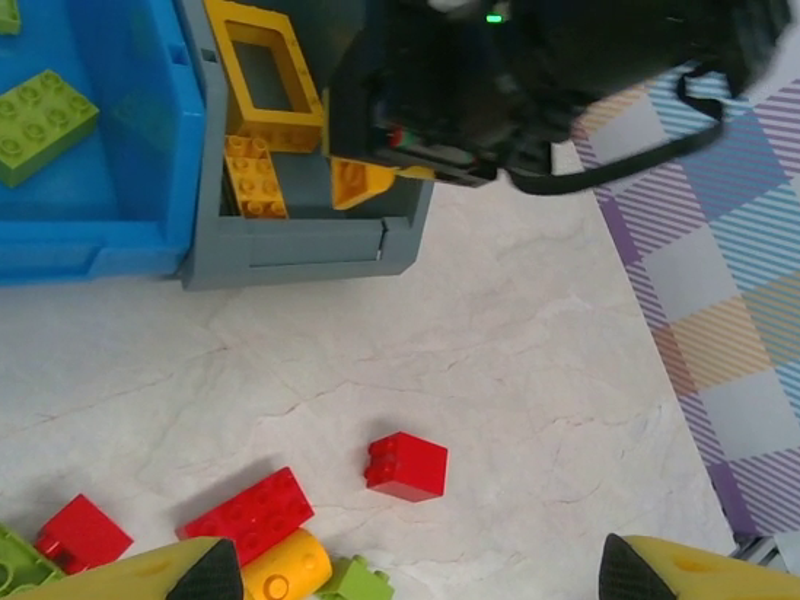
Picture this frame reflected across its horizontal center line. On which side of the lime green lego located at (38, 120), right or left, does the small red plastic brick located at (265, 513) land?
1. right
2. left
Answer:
1. right
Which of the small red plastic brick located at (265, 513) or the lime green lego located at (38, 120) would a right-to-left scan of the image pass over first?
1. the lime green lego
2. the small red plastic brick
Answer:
2. the small red plastic brick
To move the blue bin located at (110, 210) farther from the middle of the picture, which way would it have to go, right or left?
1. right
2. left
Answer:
2. left
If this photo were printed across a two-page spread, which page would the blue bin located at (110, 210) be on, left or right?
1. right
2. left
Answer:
2. left
